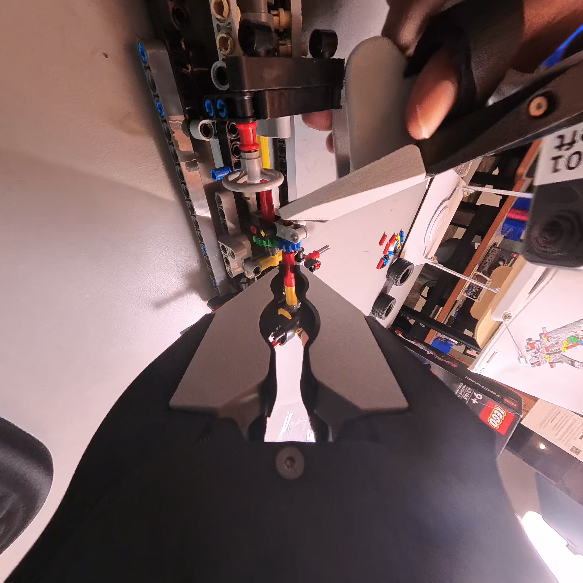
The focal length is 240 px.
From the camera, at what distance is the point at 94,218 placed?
0.342ft

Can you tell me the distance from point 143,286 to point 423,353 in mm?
538

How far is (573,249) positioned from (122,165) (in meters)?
0.225

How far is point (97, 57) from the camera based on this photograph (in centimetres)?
8.6

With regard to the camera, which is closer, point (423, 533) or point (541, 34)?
point (423, 533)

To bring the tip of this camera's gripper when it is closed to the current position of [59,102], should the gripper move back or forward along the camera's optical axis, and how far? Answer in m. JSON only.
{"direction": "back", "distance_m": 0.069}

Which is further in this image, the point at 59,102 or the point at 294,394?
the point at 294,394

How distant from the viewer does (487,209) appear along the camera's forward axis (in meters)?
1.375

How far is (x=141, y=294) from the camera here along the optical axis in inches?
5.23

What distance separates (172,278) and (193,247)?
0.071 ft

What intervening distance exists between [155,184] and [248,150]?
0.054 m

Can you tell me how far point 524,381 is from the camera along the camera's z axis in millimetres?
390

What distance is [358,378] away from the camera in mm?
71

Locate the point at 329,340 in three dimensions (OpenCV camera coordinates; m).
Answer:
(0.013, 0.017, 0.084)

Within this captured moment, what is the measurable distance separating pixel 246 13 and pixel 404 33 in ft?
0.205

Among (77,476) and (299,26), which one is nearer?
(77,476)

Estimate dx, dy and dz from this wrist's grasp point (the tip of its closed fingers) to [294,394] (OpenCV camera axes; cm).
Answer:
(0.5, 16.3, 19.8)

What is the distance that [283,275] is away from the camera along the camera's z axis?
0.138 meters

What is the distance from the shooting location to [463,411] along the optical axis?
0.063 metres

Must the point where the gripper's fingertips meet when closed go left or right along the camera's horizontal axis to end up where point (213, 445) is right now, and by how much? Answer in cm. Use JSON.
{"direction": "left", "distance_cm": 1.7}

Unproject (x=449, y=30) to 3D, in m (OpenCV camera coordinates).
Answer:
(0.054, -0.089, 0.083)

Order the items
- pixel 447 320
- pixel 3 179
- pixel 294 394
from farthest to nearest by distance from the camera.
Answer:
pixel 447 320 > pixel 294 394 > pixel 3 179

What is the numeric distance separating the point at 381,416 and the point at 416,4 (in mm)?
143

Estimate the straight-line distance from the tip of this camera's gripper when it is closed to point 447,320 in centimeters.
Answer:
180.8

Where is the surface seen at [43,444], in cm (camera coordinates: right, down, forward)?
(-13.1, 8.1, 13.0)

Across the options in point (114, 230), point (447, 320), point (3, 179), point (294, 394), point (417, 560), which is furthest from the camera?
point (447, 320)

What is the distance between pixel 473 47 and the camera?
0.080 metres
